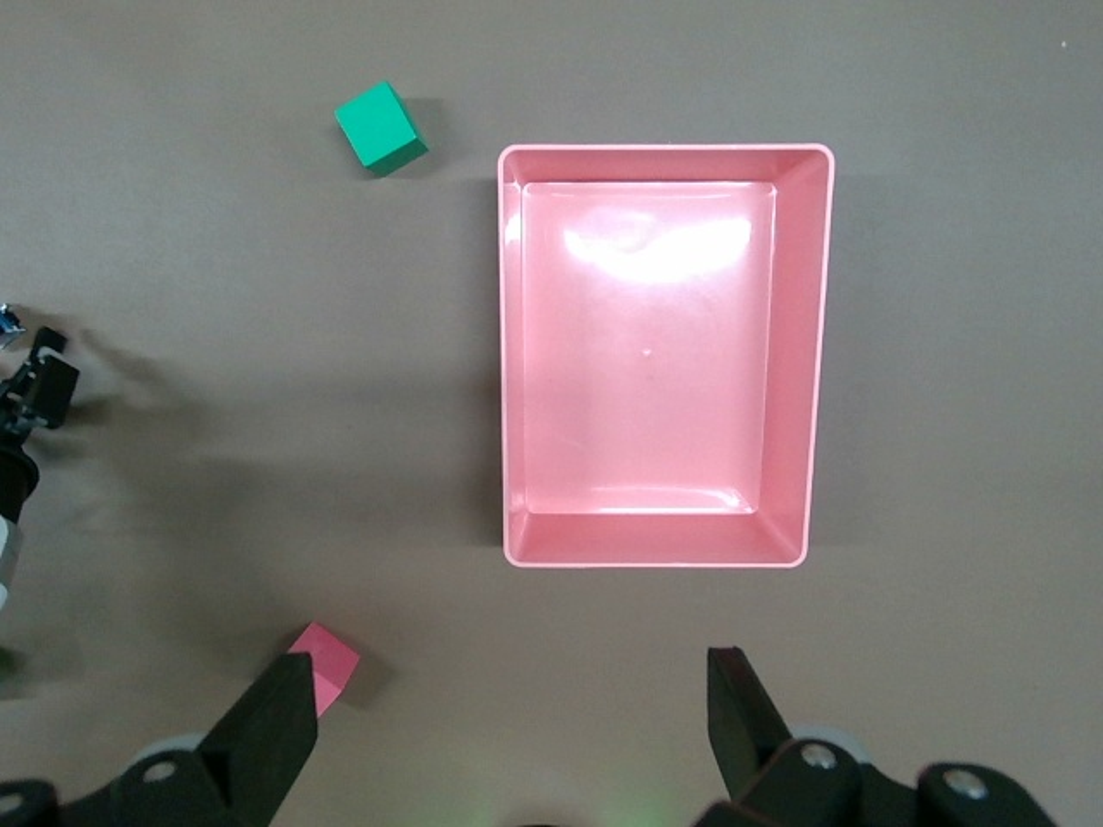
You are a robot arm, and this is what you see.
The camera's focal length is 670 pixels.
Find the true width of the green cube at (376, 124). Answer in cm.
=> 5.1
